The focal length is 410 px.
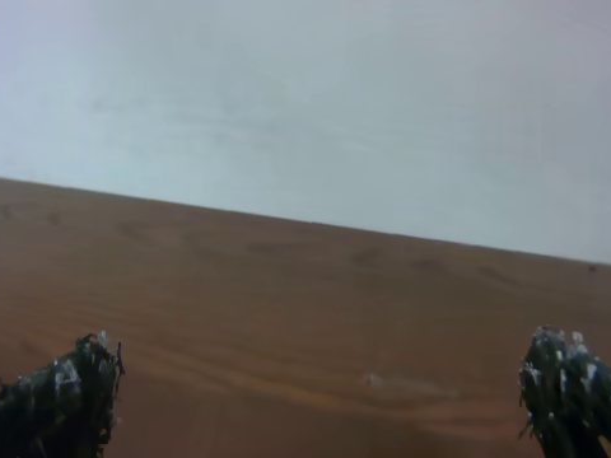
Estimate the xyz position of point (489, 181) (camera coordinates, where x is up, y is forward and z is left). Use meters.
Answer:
(0.067, 0.575, -0.258)

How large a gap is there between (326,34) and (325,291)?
1.091 feet

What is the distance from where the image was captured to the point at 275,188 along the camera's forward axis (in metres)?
0.63

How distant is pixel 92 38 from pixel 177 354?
483mm

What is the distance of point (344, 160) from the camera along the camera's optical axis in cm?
59.7

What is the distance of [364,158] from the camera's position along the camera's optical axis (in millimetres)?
590

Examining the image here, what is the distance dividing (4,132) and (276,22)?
0.49 metres

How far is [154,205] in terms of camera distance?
653 mm

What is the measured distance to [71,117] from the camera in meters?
0.64

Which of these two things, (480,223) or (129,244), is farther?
(480,223)

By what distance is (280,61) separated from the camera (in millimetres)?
559

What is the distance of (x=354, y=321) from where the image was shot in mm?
435

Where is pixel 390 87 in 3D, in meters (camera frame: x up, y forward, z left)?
(0.190, 0.549, -0.113)

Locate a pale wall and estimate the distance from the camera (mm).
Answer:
[312, 102], 573 mm

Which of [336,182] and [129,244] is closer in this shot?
[129,244]

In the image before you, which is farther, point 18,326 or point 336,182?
point 336,182

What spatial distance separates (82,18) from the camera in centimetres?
58.1

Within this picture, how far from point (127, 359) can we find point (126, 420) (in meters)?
0.07
